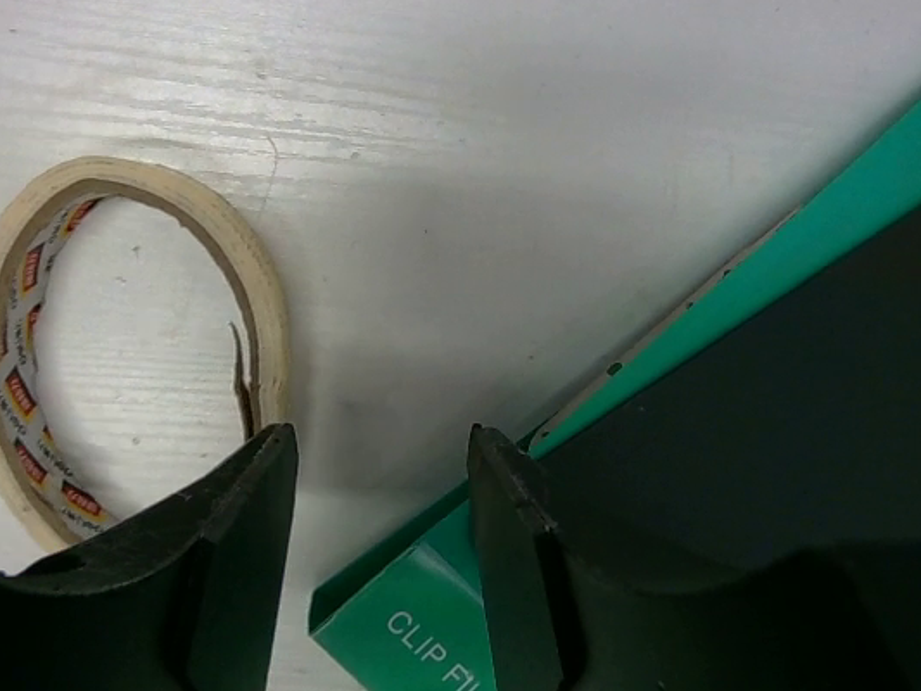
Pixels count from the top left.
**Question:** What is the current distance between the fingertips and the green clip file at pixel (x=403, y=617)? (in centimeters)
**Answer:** The green clip file at pixel (x=403, y=617) is 5.2 cm away.

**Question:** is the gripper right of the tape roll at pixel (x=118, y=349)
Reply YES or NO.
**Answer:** YES

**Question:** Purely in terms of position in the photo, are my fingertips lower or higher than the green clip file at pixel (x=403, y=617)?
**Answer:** The fingertips are higher in the photo.

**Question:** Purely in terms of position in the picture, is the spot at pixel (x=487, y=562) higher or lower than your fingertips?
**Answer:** The spot at pixel (x=487, y=562) is lower in the picture.

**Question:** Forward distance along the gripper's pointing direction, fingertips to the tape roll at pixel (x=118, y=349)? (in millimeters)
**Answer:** I'd say 30 mm.

